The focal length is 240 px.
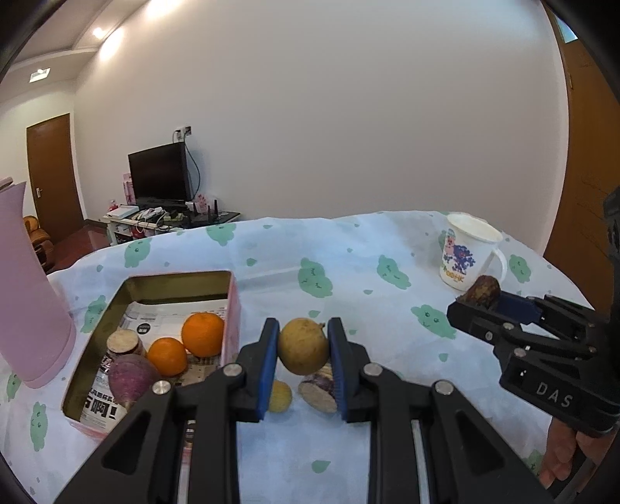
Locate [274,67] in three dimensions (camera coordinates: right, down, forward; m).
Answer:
(-0.175, -1.163, 1.028)

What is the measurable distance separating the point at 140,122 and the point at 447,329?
2495mm

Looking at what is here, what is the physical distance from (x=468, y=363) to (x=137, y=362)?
319 millimetres

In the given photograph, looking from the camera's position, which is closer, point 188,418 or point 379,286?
point 188,418

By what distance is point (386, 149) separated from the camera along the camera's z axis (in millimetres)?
1096

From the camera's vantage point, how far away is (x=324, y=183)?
1.297m

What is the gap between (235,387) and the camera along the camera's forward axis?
7.2 cm

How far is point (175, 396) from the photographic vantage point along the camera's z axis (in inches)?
2.53

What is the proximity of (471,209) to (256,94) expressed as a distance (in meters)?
1.430

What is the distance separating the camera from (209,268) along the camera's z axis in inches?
11.84

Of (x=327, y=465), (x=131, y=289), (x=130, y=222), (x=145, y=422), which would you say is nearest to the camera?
(x=145, y=422)

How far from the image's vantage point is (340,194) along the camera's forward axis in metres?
1.295

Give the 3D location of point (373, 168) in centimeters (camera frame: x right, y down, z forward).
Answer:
(37.7, -52.2, 116.6)

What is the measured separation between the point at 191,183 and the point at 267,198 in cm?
65.4

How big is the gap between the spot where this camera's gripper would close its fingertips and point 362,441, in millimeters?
113

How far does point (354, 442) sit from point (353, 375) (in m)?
0.120

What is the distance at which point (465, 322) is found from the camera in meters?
0.124

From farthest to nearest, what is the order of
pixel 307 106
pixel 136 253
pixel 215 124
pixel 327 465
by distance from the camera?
pixel 215 124 > pixel 307 106 > pixel 136 253 > pixel 327 465

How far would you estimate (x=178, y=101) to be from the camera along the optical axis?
129.4 centimetres

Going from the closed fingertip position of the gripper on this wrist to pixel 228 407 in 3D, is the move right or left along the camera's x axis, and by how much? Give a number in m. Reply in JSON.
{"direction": "left", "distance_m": 0.023}

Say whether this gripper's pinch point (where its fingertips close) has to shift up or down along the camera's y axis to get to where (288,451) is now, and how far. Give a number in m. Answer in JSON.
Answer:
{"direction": "down", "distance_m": 0.105}

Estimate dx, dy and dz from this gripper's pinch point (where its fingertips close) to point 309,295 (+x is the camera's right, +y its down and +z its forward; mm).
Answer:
(7, 3, 171)

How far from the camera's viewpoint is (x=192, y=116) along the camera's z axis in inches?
52.21

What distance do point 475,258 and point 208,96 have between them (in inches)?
68.32

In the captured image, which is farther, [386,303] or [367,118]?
[367,118]

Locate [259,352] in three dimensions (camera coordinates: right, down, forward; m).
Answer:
(-0.018, 0.036, 0.091)

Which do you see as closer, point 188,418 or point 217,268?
point 188,418
